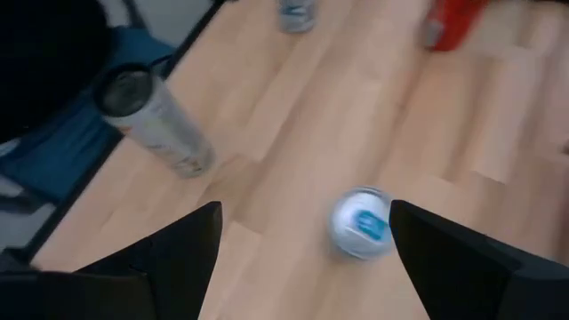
- If the left side of the image is trimmed away right up to the gripper, is the red can @ (453, 14) removed?
- No.
- If the red can @ (453, 14) swapped spots with whatever lies at the centre of the frame, would the centre item head left or right?
- Right.
